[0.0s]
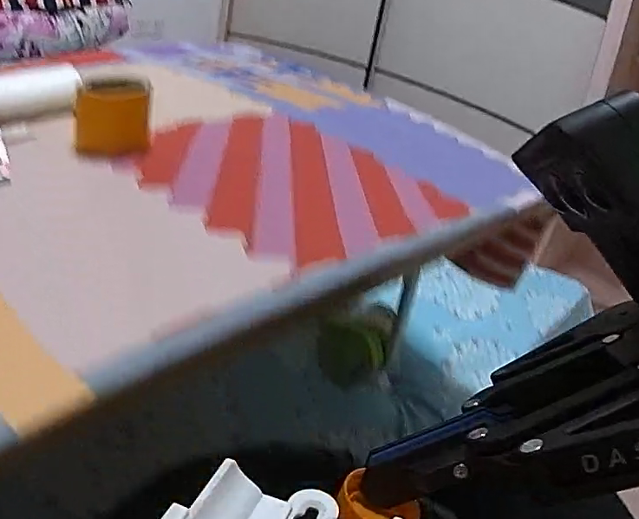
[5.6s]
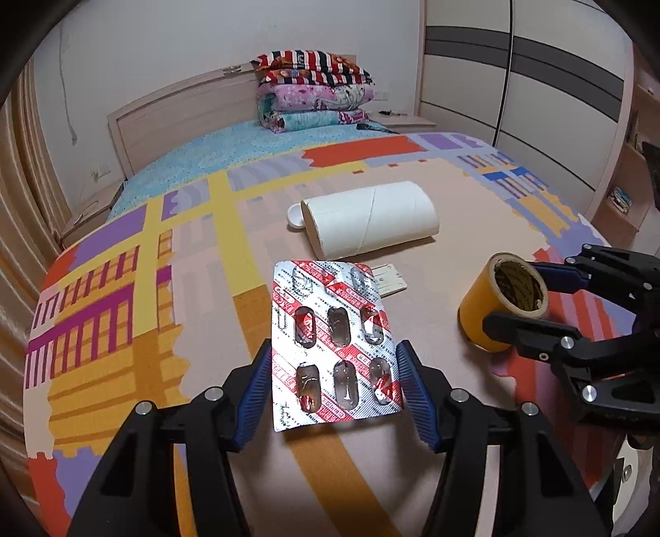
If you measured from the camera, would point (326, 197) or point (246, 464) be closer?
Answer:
Point (246, 464)
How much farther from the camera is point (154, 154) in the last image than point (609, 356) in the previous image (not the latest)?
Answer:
41.7 in
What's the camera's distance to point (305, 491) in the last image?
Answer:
Around 3.6 in
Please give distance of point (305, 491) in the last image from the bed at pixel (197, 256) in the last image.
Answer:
Around 7.4 in
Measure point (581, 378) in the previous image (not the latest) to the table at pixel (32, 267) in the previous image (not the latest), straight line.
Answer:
Around 8.7 in
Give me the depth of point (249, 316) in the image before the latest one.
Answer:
Around 7.4 in
